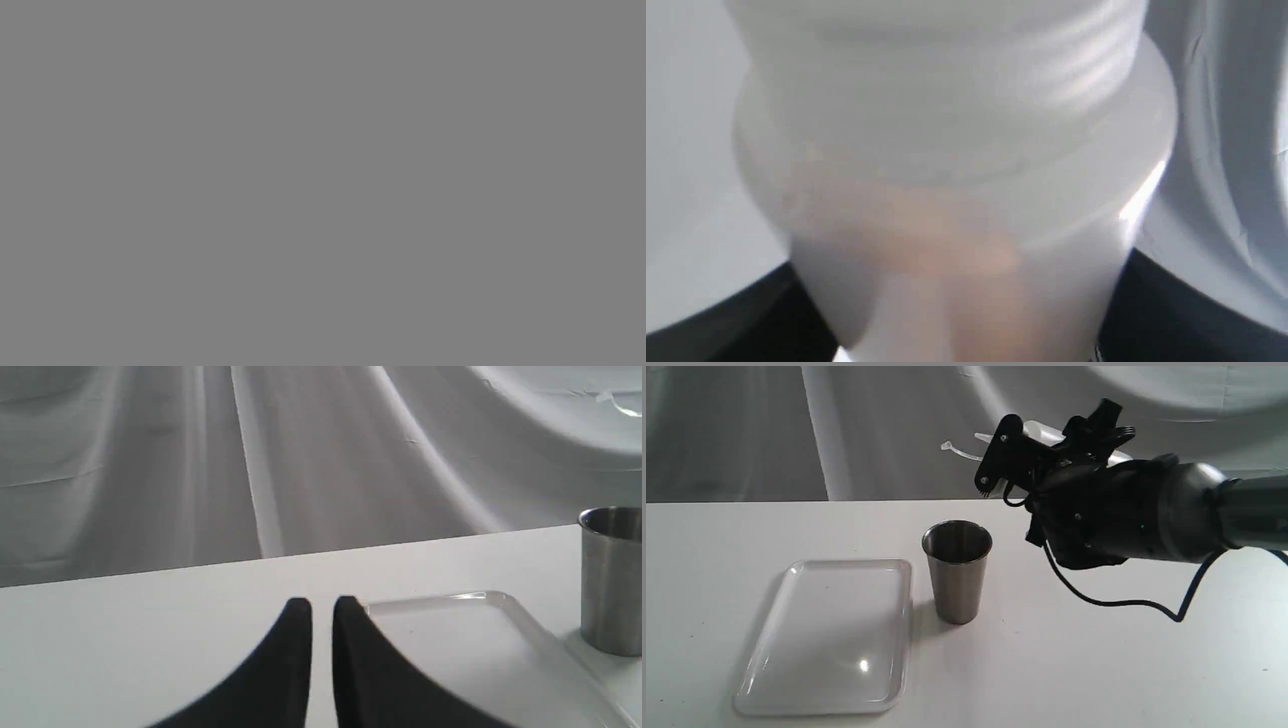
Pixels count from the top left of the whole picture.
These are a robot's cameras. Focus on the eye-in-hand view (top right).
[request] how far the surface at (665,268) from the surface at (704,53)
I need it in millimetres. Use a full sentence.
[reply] Going straight from the surface at (665,268) to the surface at (704,53) covers 140 mm.
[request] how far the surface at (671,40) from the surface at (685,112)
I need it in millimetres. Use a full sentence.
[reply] Going straight from the surface at (671,40) to the surface at (685,112) covers 45 mm.
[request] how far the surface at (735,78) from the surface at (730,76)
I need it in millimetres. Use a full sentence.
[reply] Going straight from the surface at (735,78) to the surface at (730,76) covers 4 mm.
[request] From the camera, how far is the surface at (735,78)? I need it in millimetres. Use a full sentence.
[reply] From where the picture was taken, the surface at (735,78) is about 318 mm away.
